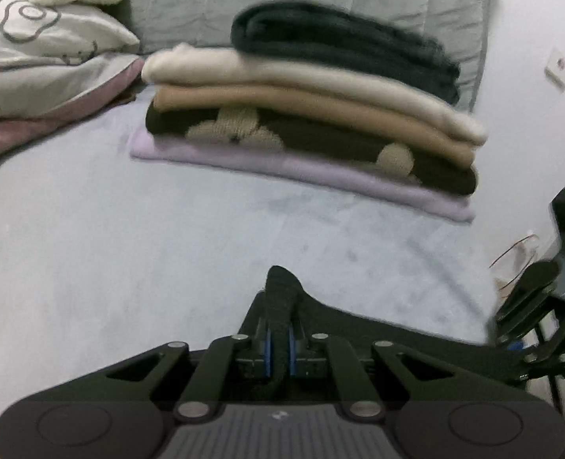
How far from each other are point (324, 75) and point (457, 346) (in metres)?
0.25

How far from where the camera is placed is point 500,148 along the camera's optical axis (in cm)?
62.8

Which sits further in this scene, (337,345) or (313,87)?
(313,87)

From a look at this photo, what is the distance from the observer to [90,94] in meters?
0.38

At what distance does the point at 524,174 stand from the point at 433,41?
2.095ft

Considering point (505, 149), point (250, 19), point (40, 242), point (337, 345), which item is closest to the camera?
point (337, 345)

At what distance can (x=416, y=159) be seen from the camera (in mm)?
301

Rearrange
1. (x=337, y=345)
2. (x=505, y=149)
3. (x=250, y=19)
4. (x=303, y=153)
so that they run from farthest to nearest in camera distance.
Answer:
(x=505, y=149) → (x=303, y=153) → (x=250, y=19) → (x=337, y=345)

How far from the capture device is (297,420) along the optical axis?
5.3cm

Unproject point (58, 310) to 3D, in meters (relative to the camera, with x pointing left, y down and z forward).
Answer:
(0.149, 0.050, 0.147)

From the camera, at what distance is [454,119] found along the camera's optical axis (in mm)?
273

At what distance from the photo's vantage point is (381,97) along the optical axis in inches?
10.22

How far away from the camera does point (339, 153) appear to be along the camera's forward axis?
30.6 cm

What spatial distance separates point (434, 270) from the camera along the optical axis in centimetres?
25.4

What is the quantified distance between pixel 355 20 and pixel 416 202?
0.730 ft

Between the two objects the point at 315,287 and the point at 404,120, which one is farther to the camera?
the point at 404,120

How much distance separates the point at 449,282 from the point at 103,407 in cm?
27.9

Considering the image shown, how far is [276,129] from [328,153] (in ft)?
0.20

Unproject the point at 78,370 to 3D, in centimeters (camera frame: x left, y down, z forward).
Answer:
(11.7, 7.7, 12.3)

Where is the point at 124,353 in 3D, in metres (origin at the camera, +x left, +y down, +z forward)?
(0.091, 0.070, 0.141)

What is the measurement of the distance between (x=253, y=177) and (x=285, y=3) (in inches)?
7.45

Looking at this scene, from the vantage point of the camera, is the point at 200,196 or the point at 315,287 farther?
the point at 200,196

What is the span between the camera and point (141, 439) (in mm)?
44
